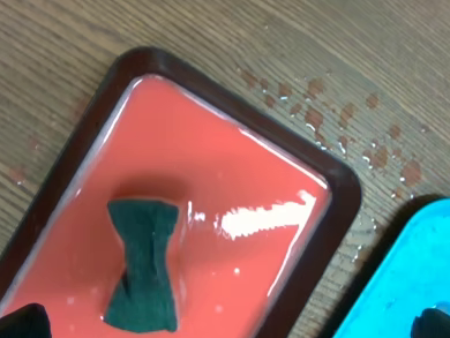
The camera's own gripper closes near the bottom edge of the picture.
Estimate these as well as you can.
Align with the scrub sponge located at x=140, y=313: left or right?
Looks like left.
Distance the end effector must still advance to draw even with the scrub sponge located at x=140, y=313?
116 mm more.
